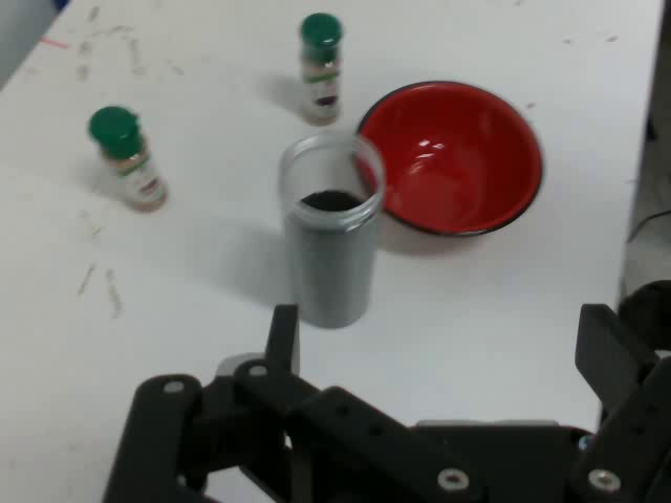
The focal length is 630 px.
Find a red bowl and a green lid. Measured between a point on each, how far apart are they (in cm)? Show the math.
Red bowl: pixel (459, 152), depth ≈ 57.4 cm
Green lid: pixel (112, 125), depth ≈ 47.1 cm
Gap across the image ≈ 27.6 cm
Depth gap = 57.4 - 47.1 = 10.3 cm
Distance = √(gap across the image² + depth gap²) = √(27.6² + 10.3²) = 29.5 cm
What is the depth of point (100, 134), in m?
0.47
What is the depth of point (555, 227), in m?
0.55
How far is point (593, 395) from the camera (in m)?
0.48
